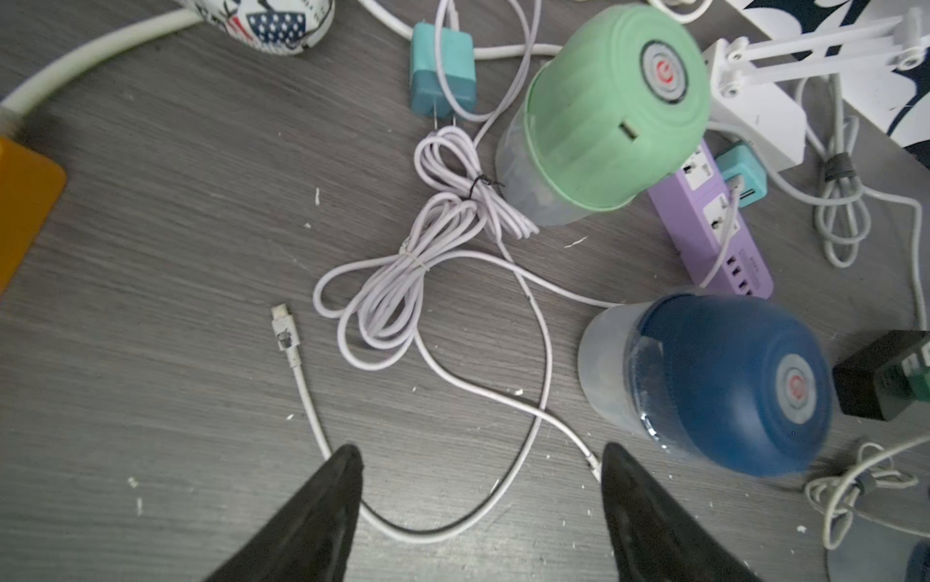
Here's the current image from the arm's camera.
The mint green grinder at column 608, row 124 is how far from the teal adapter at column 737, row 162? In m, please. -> Roughly 0.22 metres.
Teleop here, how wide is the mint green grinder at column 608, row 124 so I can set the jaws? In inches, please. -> Roughly 3 inches.
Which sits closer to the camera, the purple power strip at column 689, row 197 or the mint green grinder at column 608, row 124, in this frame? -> The mint green grinder.
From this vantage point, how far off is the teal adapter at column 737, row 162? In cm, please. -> Roughly 28 centimetres.
